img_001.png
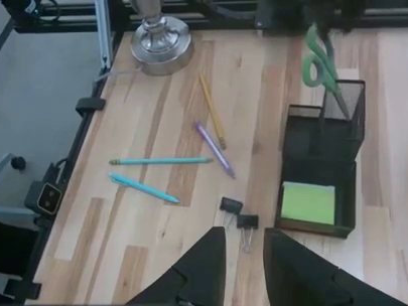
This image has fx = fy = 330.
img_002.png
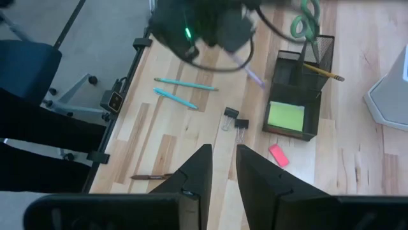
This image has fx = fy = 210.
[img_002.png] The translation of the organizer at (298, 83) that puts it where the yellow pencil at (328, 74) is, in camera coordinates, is 0.016 meters to the right, 0.002 meters up and 0.093 meters back.
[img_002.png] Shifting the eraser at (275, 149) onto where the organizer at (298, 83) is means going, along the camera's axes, 0.062 meters to the right, 0.152 meters up and 0.026 meters forward.
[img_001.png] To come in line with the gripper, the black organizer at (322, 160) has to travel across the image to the left.
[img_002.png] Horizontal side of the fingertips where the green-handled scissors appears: right
